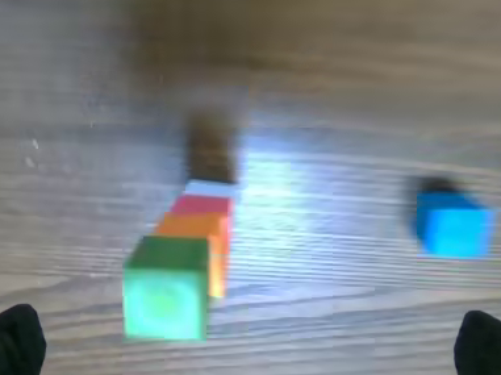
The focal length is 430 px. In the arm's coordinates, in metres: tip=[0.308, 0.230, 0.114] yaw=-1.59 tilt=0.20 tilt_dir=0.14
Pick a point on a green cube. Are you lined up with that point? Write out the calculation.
Green cube: at (167, 292)
Spot straight below the gripper: (258, 187)
Gap right in the image: about -0.024 m
Gap up in the image: about -0.002 m
Image right, in the arm's axes = (cos(yaw), sin(yaw)) = (cos(-1.59), sin(-1.59)) = (-0.019, -1.000)
Image up, in the arm's axes = (-sin(yaw), cos(yaw)) = (1.000, -0.019)
Move = gap right * image right + gap up * image up = -0.024 * (-0.019, -1.000) + (-0.002) * (1.000, -0.019) = (-0.002, 0.024) m
Target = tip + move = (0.308, 0.230) + (-0.002, 0.024) = (0.306, 0.254) m
Length of the move = sqrt((-0.002)^2 + 0.024^2) = 0.024 m
Lined up (within 0.02 m)? 0.024 >= 0.02, so no
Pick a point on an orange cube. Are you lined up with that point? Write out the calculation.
Orange cube: at (190, 224)
Spot straight below the gripper: (258, 187)
Gap right in the image: about -0.024 m
Gap up in the image: about 0.004 m
Image right, in the arm's axes = (cos(yaw), sin(yaw)) = (cos(-1.59), sin(-1.59)) = (-0.019, -1.000)
Image up, in the arm's axes = (-sin(yaw), cos(yaw)) = (1.000, -0.019)
Move = gap right * image right + gap up * image up = -0.024 * (-0.019, -1.000) + 0.004 * (1.000, -0.019) = (0.004, 0.024) m
Target = tip + move = (0.308, 0.230) + (0.004, 0.024) = (0.312, 0.254) m
Length of the move = sqrt(0.004^2 + 0.024^2) = 0.024 m
Lined up (within 0.02 m)? 0.024 >= 0.02, so no
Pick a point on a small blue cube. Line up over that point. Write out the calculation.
Small blue cube: at (453, 226)
Spot straight below the gripper: (258, 187)
Gap right in the image: about 0.090 m
Gap up in the image: about -0.009 m
Image right, in the arm's axes = (cos(yaw), sin(yaw)) = (cos(-1.59), sin(-1.59)) = (-0.019, -1.000)
Image up, in the arm's axes = (-sin(yaw), cos(yaw)) = (1.000, -0.019)
Move = gap right * image right + gap up * image up = 0.090 * (-0.019, -1.000) + (-0.009) * (1.000, -0.019) = (-0.011, -0.090) m
Target = tip + move = (0.308, 0.230) + (-0.011, -0.090) = (0.297, 0.140) m
Length of the move = sqrt((-0.011)^2 + (-0.090)^2) = 0.091 m
Lined up already (within 0.02 m)? 0.091 >= 0.02, so no
